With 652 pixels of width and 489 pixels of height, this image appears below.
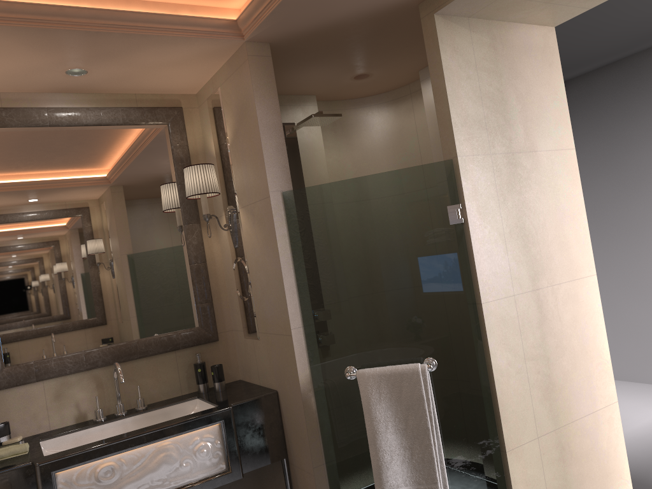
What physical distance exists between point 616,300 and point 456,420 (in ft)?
5.90

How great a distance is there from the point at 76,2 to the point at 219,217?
1.28 metres

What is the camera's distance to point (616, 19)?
3.55 m

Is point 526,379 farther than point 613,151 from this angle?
No

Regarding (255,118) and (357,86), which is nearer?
(255,118)

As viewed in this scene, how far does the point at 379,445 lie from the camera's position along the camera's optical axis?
239 cm

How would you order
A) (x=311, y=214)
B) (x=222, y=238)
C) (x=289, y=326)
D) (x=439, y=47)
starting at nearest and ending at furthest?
(x=439, y=47) < (x=289, y=326) < (x=222, y=238) < (x=311, y=214)

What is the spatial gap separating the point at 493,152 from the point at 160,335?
190 cm

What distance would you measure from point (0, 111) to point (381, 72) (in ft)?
6.69

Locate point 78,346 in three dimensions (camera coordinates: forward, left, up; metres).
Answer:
(2.77, 1.21, -0.50)

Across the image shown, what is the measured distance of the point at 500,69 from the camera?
259cm

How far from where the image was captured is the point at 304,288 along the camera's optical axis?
5028 mm

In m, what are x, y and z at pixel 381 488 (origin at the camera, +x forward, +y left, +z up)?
(2.38, -0.23, -1.03)

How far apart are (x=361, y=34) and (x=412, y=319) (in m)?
3.45

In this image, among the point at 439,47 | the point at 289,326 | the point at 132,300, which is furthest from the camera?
the point at 132,300

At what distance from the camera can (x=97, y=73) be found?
2682mm

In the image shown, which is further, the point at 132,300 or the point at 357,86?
the point at 357,86

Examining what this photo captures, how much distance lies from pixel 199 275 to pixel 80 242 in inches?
24.6

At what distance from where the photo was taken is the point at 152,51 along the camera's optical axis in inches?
99.5

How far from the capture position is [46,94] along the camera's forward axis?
283 cm

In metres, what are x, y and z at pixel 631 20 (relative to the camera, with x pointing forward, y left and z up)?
(3.61, -1.95, 1.44)

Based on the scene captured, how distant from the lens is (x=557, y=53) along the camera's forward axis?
2814 millimetres

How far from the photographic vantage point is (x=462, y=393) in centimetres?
540
